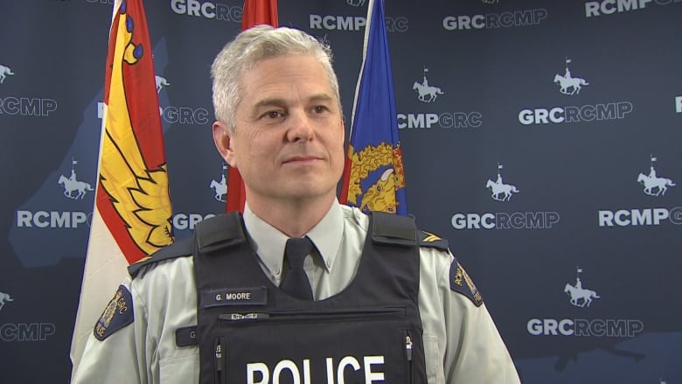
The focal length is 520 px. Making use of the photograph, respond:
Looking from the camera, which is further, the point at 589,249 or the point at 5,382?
the point at 589,249

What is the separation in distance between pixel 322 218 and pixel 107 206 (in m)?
1.37

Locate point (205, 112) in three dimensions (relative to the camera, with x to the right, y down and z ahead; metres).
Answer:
(-0.77, -0.45, 2.93)

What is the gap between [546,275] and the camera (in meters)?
3.07

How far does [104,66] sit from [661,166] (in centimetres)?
310

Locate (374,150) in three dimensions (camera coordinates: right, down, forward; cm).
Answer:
(17, -22, 269)

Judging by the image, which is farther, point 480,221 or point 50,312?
point 480,221

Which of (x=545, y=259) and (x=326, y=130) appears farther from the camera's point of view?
(x=545, y=259)

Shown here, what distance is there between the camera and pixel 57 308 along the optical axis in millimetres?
2529

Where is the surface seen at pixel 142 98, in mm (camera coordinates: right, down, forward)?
(-873, -412, 2289)

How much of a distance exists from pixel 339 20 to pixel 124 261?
1.97 m

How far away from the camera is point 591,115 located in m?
3.06

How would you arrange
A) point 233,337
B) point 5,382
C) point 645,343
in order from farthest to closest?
1. point 645,343
2. point 5,382
3. point 233,337

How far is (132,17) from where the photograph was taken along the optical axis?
2.31m

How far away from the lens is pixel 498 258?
3.14 metres

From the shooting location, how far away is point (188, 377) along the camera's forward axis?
1.01 m

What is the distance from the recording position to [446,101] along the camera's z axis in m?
3.26

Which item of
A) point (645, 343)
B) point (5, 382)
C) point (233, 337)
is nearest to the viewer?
point (233, 337)

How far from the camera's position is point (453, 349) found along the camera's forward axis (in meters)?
1.10

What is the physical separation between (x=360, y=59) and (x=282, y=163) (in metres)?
2.32

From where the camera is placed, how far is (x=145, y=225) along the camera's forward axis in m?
2.18

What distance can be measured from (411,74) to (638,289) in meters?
1.82

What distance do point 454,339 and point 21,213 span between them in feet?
7.47
